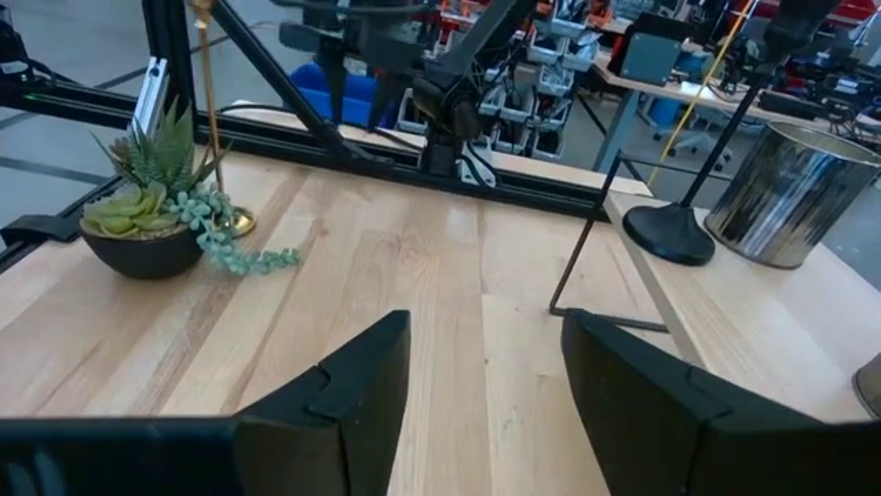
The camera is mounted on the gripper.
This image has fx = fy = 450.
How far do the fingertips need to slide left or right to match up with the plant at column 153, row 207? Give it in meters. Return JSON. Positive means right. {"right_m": -0.253}
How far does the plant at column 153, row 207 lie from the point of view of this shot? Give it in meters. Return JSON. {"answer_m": 0.371}
